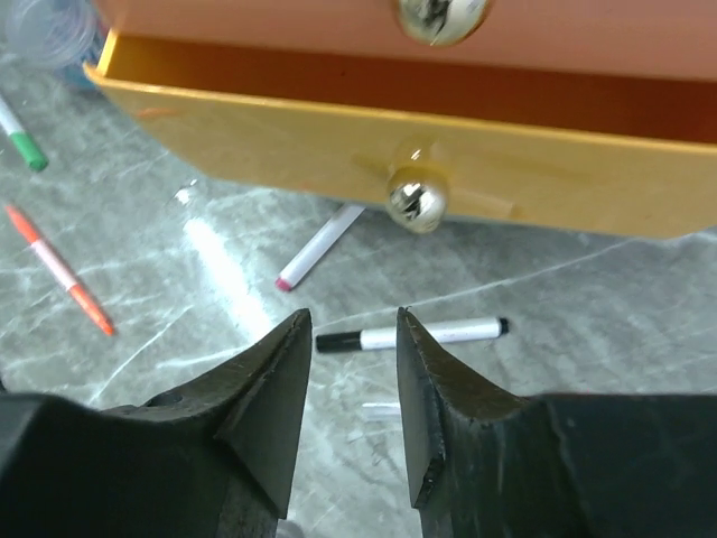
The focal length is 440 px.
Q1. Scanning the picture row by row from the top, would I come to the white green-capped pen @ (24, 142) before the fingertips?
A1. Yes.

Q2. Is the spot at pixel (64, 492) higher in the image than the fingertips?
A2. No.

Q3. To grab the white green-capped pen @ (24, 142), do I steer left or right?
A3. Left, judging by the image.

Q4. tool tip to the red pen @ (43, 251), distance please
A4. About 0.294 m straight-line.

